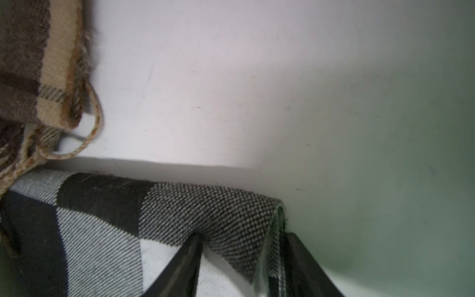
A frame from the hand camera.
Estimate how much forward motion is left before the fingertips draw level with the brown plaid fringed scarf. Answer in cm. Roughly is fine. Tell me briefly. 4 cm more.
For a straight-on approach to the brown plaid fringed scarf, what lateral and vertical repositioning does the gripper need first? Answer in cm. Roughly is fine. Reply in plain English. Needs 12 cm to the left and 7 cm up to point at the brown plaid fringed scarf.
